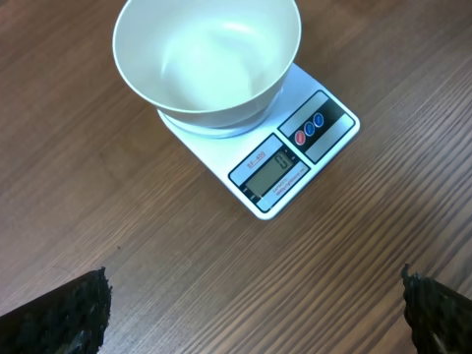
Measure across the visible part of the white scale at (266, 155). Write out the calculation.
Real size ≈ 15.0 cm
Edges: (211, 169), (307, 73)
Size in pixels = √((307 - 211)² + (169 - 73)²) = 136 px
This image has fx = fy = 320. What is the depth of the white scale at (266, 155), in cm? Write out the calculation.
Distance = focal length × real size / size in pixels = 320 × 15.0 / 136 = 35.3 cm
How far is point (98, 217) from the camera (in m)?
0.34
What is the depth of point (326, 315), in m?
0.30
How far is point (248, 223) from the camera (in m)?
0.33
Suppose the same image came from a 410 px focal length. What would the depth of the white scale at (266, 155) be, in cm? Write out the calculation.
Distance = focal length × real size / size in pixels = 410 × 15.0 / 136 = 45.2 cm
